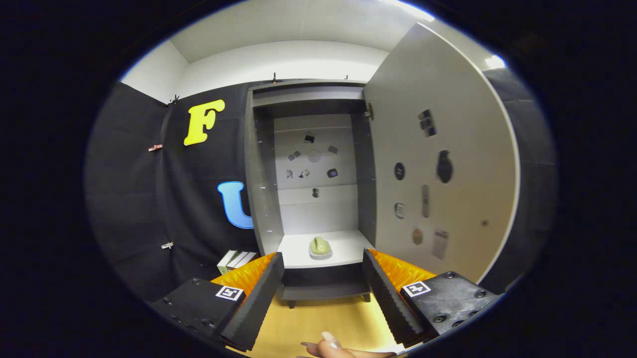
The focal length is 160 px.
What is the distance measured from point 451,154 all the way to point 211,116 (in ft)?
3.358

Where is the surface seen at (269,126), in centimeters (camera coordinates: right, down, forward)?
(-20.7, -26.5, 57.2)

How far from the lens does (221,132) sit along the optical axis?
692 mm

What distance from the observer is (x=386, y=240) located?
0.382 m

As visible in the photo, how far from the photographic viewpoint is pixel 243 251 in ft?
2.013

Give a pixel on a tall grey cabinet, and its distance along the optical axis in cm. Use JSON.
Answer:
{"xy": [264, 164], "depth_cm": 50.4}

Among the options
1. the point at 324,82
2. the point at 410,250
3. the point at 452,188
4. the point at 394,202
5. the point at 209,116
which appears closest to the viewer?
the point at 452,188

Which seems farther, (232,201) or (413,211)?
(232,201)

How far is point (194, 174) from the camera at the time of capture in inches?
26.93

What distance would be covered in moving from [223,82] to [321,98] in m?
0.849

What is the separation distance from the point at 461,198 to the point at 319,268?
0.705m

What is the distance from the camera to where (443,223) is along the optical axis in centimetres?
18.2

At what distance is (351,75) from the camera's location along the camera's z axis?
2.730ft

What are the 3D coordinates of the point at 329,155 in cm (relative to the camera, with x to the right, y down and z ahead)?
(2.7, -14.4, 68.2)

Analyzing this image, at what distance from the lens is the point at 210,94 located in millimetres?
655

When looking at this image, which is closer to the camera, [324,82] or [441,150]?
[441,150]

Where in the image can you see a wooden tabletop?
[318, 318]

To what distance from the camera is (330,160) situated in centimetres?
68.5

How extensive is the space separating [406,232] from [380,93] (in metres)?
0.378
